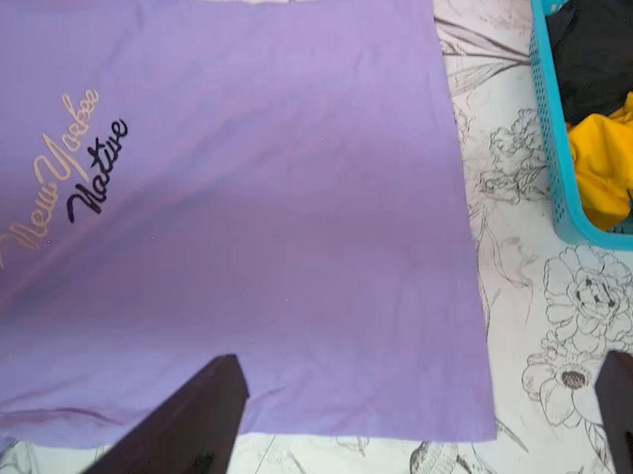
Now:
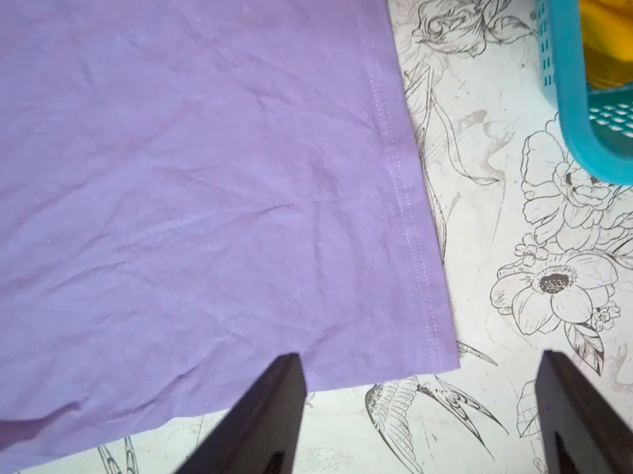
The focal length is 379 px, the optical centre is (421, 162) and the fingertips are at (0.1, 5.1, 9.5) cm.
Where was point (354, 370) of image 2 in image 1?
[409, 422]
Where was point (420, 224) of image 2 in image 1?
[471, 303]
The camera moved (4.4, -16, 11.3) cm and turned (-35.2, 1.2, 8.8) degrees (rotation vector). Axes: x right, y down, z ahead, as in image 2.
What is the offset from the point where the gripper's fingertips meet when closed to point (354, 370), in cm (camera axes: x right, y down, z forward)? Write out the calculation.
In image 1: (409, 422)
Lens distortion: small
Without the rotation = (409, 422) rotated by (35.2, -1.2, -8.8) degrees = (420, 157)
Shift in y = 157 - 370 = -213 px
Pixels from centre = 157 - 162 = -5 px
Depth = (focal length × move down - pixels from centre × move ahead) / shift = (379 × (-16) - (-5) × 11.3) / (-213) = (-6064 - (-56.5)) / (-213) = -6007.5 / (-213) = 28.2 cm
Right of the camera ≈ -5.0 cm
Down from the camera ≈ 14.5 cm
From the fingertips = (right, down, depth) - fingertips = (-5.0, 14.5, 28.2) - (0.1, 5.1, 9.5) = (-5.1, 9.4, 18.7) cm
Between the fingers? no
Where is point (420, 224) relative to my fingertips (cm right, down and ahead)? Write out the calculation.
In image 1: (471, 303)
Lens distortion: small
Without the rotation = (471, 303) rotated by (35.2, -1.2, -8.8) degrees = (464, 54)
Shift in y = 54 - 224 = -170 px
Pixels from centre = 54 - 162 = -108 px
Depth = (focal length × move down - pixels from centre × move ahead) / shift = (379 × (-16) - (-108) × 11.3) / (-170) = (-6064 - (-1220.4)) / (-170) = -4843.6 / (-170) = 28.5 cm
Right of the camera ≈ -0.1 cm
Down from the camera ≈ 4.4 cm
From the fingertips = (right, down, depth) - fingertips = (-0.1, 4.4, 28.5) - (0.1, 5.1, 9.5) = (-0.2, -0.7, 19.0) cm
Between the fingers? no
